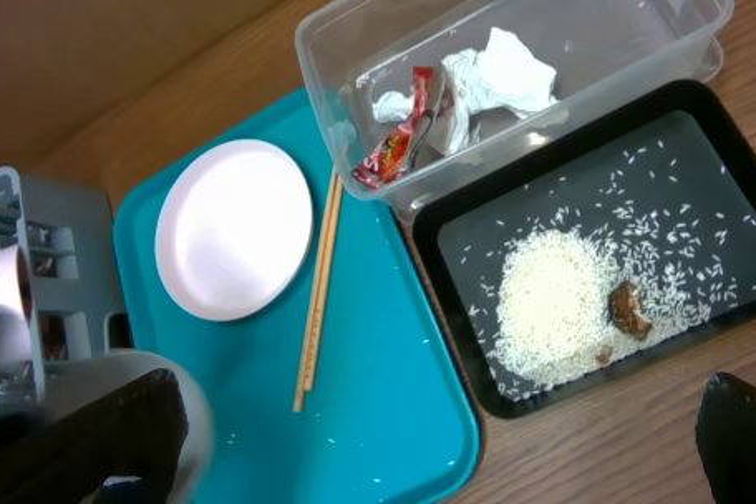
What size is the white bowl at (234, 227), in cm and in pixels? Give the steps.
Real size ≈ 18.5 cm
Edges: (205, 317), (263, 144)
Size in the image = √((263 − 205)² + (317 − 144)²) = 182 px
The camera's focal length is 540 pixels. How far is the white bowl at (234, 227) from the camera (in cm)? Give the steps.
Distance from the camera = focal length × real size ÷ size in the image = 540 × 18.5 ÷ 182 = 54.9 cm
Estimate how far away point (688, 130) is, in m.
0.453
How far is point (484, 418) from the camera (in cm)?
44.7
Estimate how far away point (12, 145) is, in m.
0.658
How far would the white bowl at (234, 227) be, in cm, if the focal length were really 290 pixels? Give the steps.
Distance from the camera = focal length × real size ÷ size in the image = 290 × 18.5 ÷ 182 = 29.5 cm
